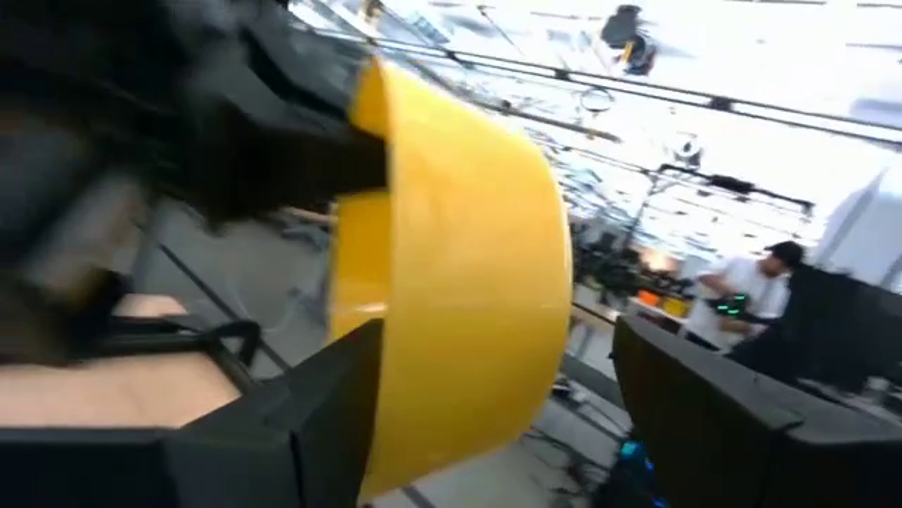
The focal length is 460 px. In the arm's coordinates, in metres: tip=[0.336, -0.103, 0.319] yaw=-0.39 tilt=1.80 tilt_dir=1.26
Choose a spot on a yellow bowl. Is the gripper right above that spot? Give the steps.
Yellow bowl: pixel (451, 268)
Spot straight below the gripper: (496, 335)
Offset right in the image ≈ -0.016 m
Offset up in the image ≈ -0.013 m, ignoring height (the point only appears above the landing spot because of the viewpoint)
Image right, in the arm's axes = (cos(yaw), sin(yaw)) = (cos(-0.39), sin(-0.39)) = (0.925, -0.380)
Image up, in the arm's axes = (-sin(yaw), cos(yaw)) = (0.380, 0.925)
Move = offset right · image right + offset up · image up = -0.016 · (0.925, -0.380) + (-0.013) · (0.380, 0.925) = (-0.020, -0.006) m
Target = tip + move = (0.336, -0.103) + (-0.020, -0.006) = (0.316, -0.109) m
Distance to move = √((-0.020)² + (-0.006)²) = 0.021 m
Lined up (within 0.02 m)? 0.021 ≥ 0.02, so no
